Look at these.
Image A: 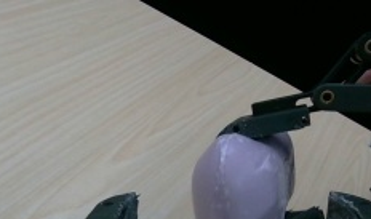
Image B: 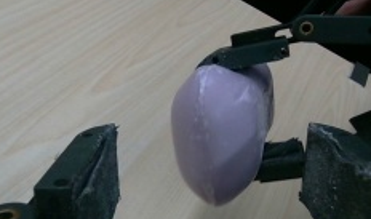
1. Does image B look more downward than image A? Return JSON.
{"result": "yes"}
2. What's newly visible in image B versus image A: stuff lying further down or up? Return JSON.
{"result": "down"}
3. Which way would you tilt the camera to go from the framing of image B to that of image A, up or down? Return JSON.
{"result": "up"}
